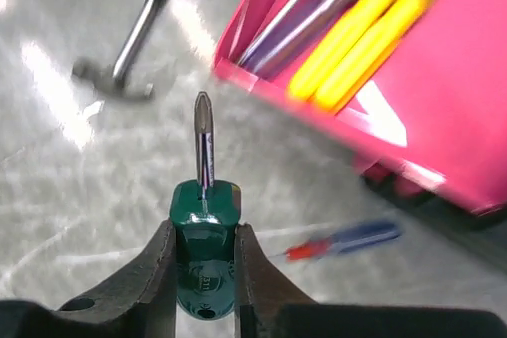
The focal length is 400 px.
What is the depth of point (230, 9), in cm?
33.0
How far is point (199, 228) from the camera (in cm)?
13.5
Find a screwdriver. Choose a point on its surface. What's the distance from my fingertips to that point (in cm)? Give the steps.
Where the fingertips would meet: at (207, 230), depth: about 14.9 cm
Screwdriver: at (372, 49), depth: about 21.9 cm
Forward = object depth - fingertip depth = 21.9 - 14.9 = 7.0 cm
Right of the fingertips: about 9.0 cm
Down from the fingertips: about -9.2 cm
Distance = sqrt(forward^2 + right^2 + down^2) = sqrt(7.0^2 + 9.0^2 + (-9.2)^2) = 14.7 cm
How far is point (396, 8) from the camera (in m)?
0.22
